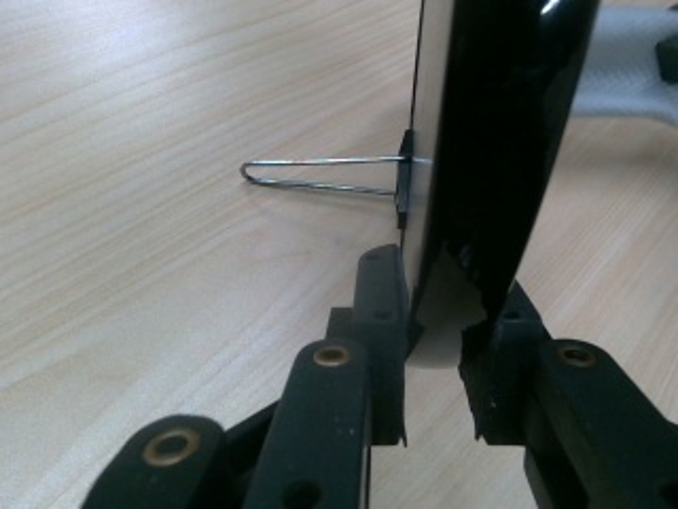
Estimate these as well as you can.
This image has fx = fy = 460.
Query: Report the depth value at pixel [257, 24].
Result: around 265 millimetres
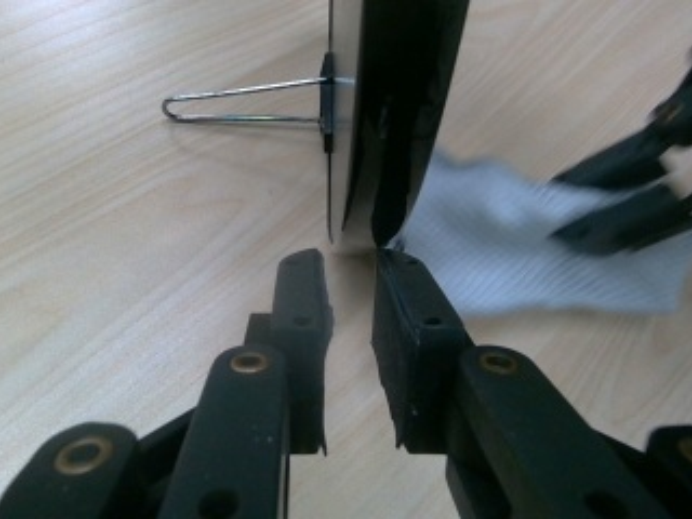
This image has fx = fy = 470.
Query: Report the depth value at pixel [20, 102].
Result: around 189 millimetres
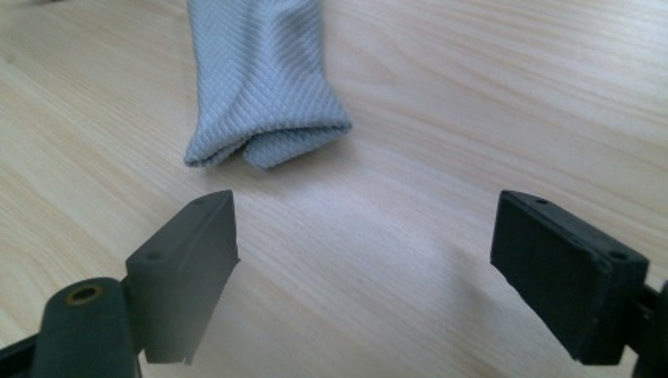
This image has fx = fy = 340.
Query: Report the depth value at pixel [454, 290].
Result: around 120 millimetres
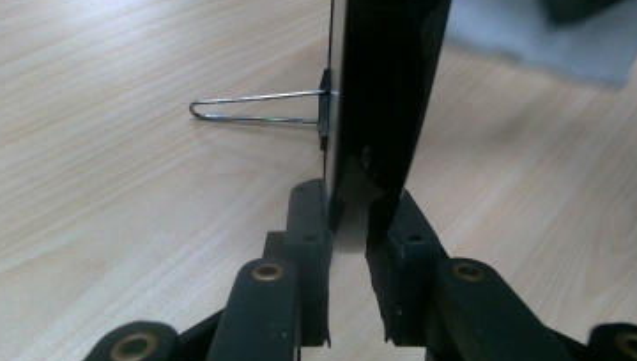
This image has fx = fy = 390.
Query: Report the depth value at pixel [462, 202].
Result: around 221 millimetres
